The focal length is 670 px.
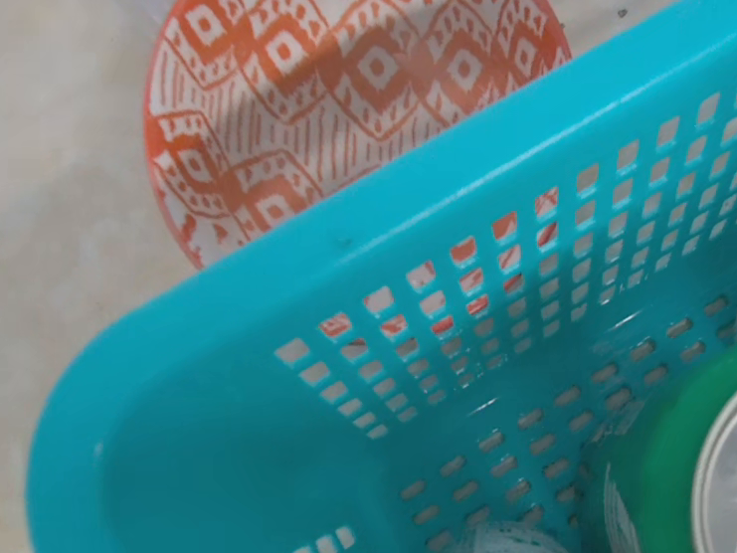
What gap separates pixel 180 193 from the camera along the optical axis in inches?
7.71

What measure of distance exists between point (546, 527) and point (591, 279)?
0.079 metres

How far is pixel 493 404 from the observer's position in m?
0.214

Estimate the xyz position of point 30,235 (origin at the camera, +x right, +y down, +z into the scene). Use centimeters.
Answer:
(-10.8, -1.0, 25.4)

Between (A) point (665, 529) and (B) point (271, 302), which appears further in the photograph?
(B) point (271, 302)

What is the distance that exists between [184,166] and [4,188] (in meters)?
0.091

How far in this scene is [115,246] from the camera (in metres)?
0.249

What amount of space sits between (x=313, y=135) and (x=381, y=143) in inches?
0.83

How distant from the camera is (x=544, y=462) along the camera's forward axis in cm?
21.0

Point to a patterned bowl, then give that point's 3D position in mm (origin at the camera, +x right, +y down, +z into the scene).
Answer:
(358,76), at (0, -56, 223)

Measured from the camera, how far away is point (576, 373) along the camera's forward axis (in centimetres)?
21.4

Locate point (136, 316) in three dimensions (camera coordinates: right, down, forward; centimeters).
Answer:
(-4.1, 0.8, 13.5)

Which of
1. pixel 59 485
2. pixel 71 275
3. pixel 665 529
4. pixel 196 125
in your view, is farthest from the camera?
pixel 71 275

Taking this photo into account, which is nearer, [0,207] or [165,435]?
[165,435]

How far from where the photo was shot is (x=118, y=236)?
250mm

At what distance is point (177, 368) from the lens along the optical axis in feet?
0.434

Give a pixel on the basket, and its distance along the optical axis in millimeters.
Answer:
[108,427], 131 millimeters

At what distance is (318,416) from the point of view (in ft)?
0.576

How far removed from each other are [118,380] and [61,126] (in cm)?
15.3
